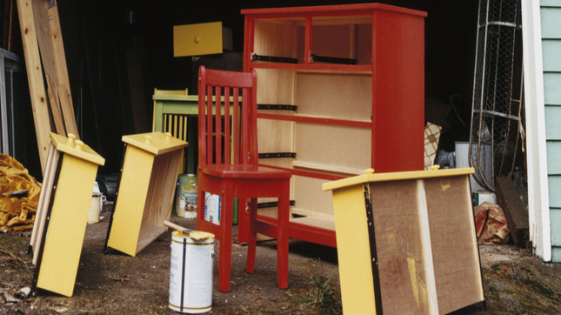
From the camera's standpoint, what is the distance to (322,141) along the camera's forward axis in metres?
4.95

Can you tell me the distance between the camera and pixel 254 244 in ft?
12.4

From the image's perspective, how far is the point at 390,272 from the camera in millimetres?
2750

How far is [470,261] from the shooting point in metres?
3.28

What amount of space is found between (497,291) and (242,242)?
1750 mm

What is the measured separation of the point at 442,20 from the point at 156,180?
4891 millimetres

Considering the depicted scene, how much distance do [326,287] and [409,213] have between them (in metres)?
0.61

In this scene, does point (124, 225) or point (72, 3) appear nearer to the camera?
point (124, 225)

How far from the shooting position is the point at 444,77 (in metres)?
7.84

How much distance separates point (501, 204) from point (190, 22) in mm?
4619

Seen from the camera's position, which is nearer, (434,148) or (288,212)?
(288,212)

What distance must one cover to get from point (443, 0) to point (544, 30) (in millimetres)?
3858

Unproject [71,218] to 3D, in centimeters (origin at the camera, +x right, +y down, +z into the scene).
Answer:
(-99, 29, 298)

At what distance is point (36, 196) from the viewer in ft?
15.1

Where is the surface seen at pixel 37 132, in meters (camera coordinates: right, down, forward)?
(-1.92, -0.20, 4.97)

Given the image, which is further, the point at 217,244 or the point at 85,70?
the point at 85,70

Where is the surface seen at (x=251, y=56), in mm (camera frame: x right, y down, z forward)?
(-205, -721, 4526)

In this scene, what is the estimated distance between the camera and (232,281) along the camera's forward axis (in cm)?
360

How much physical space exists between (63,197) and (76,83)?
3.82 m

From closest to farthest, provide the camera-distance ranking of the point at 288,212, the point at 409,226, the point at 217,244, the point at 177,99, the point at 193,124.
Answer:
the point at 409,226 → the point at 288,212 → the point at 217,244 → the point at 177,99 → the point at 193,124

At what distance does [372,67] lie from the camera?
12.9ft

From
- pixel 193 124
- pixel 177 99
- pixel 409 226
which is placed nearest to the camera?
pixel 409 226

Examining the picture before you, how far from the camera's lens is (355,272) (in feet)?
9.01
